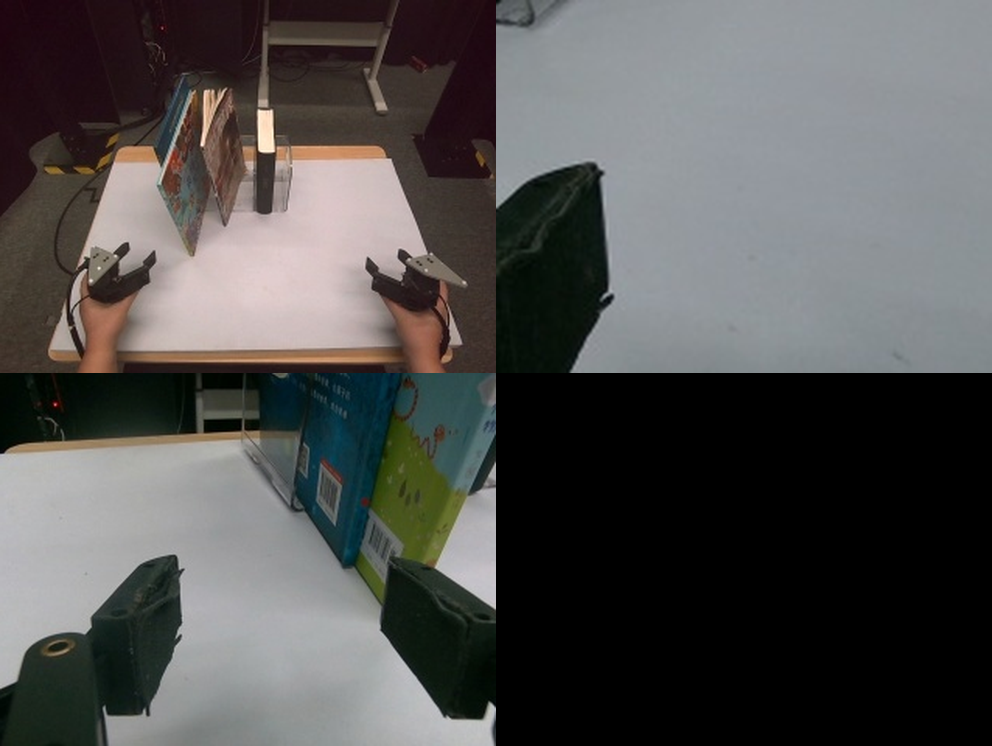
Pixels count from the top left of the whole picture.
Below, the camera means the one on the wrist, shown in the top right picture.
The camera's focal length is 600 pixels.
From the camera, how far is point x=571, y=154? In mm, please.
232mm.
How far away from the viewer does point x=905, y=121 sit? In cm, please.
23.0cm.
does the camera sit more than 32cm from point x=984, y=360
Nope.
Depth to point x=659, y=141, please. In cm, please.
23.4cm.
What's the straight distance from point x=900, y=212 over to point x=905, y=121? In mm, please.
49mm.
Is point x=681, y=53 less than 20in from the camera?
Yep.
